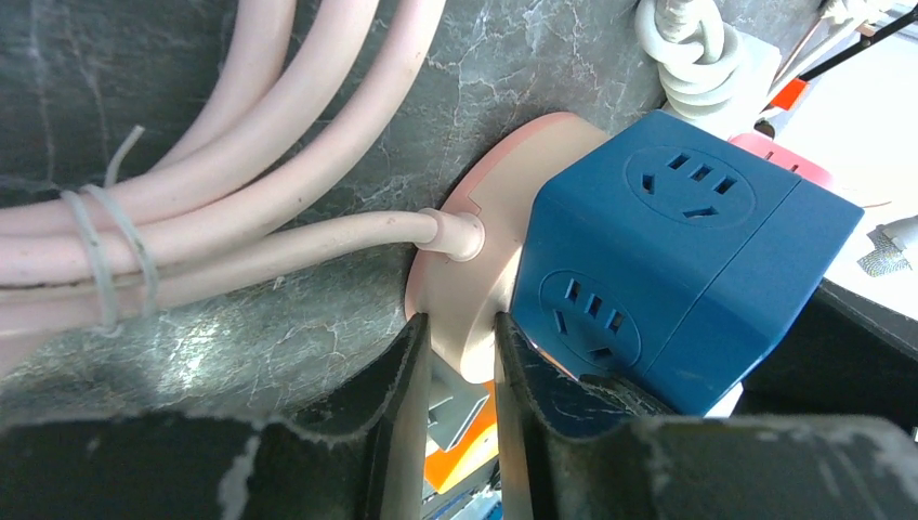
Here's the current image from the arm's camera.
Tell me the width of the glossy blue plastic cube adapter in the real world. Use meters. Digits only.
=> 0.058
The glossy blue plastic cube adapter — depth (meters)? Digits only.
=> 0.102
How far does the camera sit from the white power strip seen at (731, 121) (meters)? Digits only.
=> 0.223
